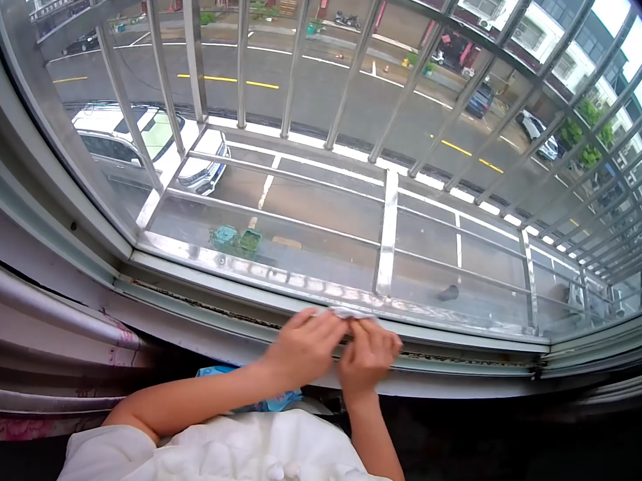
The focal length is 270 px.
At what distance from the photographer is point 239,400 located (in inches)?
12.05

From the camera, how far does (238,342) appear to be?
454mm

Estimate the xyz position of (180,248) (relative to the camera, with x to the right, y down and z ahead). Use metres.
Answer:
(-0.282, 0.015, 0.493)

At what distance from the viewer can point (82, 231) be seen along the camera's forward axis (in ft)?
0.936

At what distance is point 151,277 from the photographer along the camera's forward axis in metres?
0.427

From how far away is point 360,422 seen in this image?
34.6 centimetres

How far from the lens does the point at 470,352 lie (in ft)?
1.578

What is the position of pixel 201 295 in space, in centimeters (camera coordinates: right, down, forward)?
(-19.8, 9.2, 41.5)

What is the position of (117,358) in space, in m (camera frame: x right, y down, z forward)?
(-0.346, 0.202, 0.333)

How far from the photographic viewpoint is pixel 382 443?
334mm

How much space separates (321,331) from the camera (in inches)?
13.85

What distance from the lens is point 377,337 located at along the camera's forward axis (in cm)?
36.7
